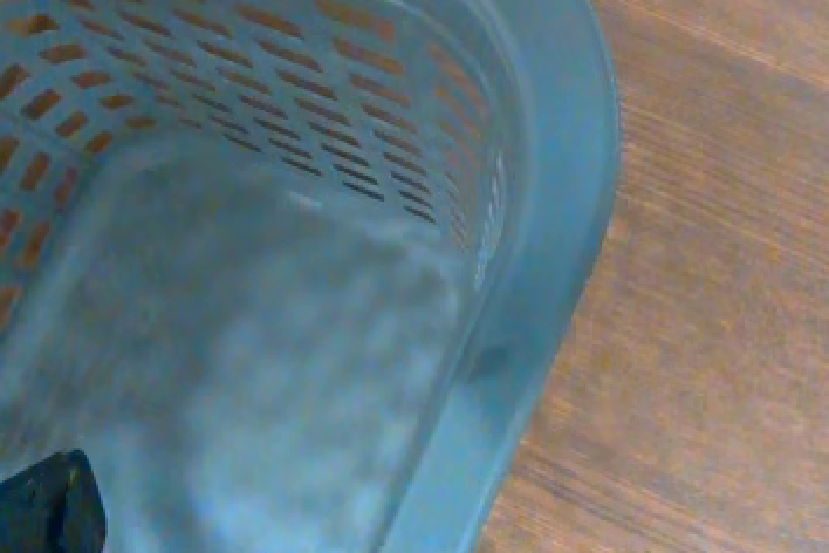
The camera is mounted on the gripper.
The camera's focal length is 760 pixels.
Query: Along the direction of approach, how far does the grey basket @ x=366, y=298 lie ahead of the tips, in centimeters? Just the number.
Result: 27.3
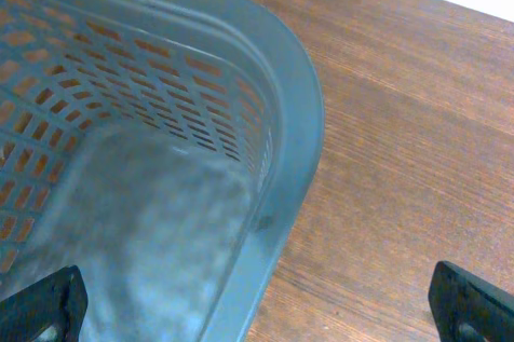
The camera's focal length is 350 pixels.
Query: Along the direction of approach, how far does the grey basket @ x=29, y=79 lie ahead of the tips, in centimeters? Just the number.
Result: 26.6
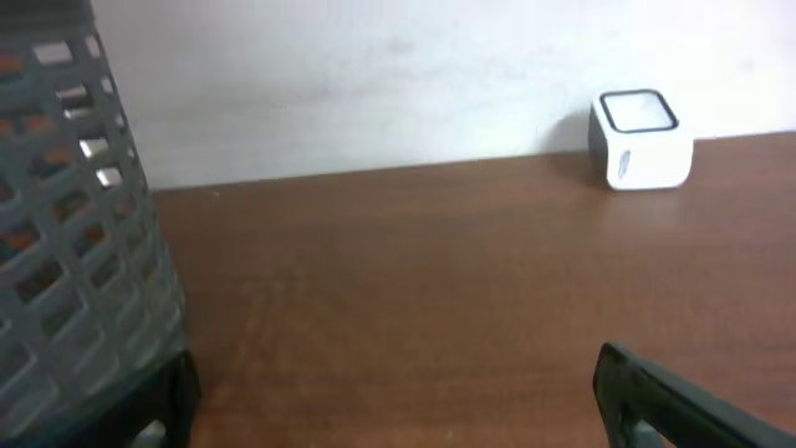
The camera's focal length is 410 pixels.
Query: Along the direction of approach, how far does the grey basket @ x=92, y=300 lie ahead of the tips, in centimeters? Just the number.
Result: 11.5
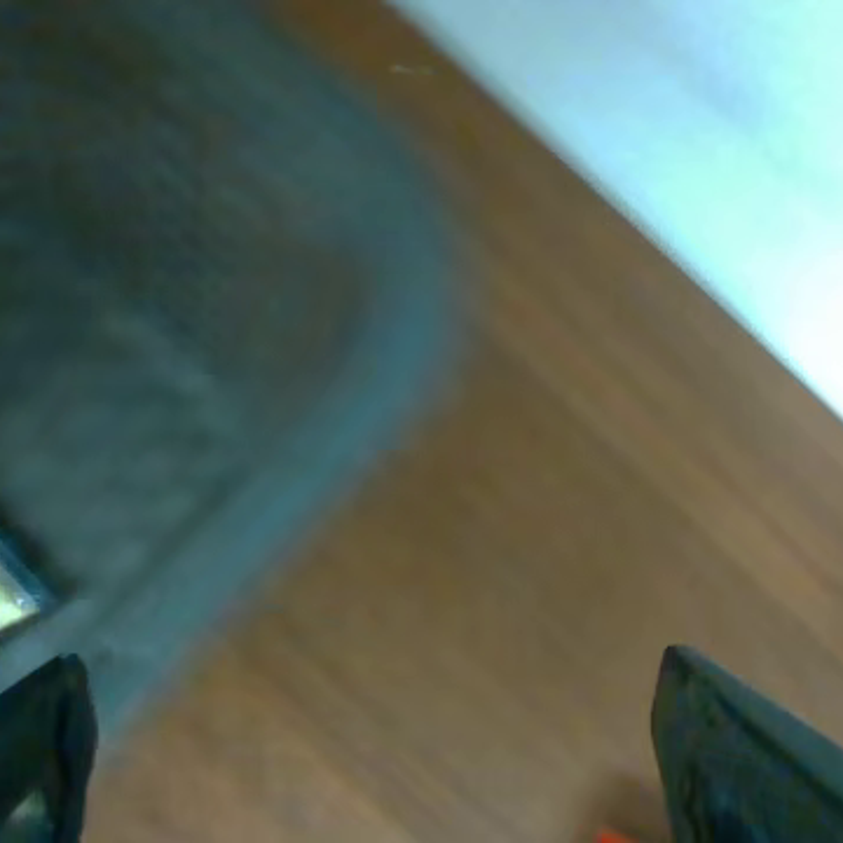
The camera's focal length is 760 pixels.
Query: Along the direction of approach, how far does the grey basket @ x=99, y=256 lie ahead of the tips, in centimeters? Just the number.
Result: 35.1
